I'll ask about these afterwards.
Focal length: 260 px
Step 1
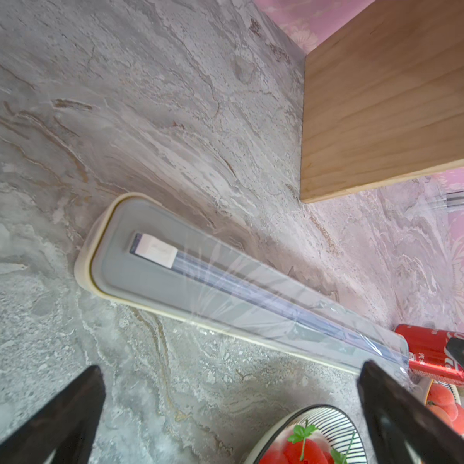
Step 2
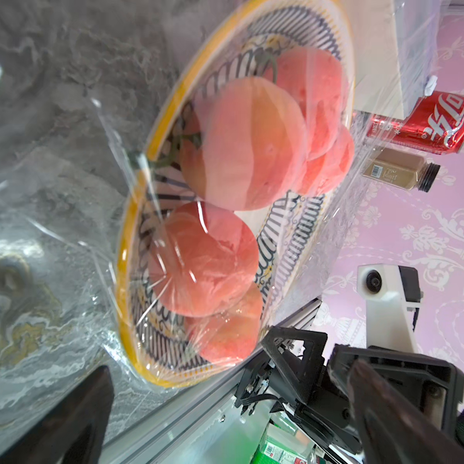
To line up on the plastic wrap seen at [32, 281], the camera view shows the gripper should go up.
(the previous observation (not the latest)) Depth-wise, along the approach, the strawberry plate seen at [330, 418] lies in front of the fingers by 87 mm.
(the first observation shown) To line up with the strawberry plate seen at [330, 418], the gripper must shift right.
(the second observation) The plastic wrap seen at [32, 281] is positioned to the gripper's left.
